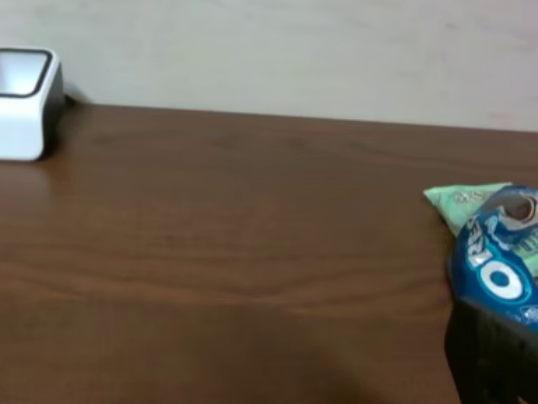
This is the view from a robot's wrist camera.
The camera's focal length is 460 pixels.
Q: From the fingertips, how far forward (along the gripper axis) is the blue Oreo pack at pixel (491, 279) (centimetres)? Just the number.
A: 18.4
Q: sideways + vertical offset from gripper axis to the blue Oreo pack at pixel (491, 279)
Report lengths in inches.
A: 7.6 to the right, then 4.8 down
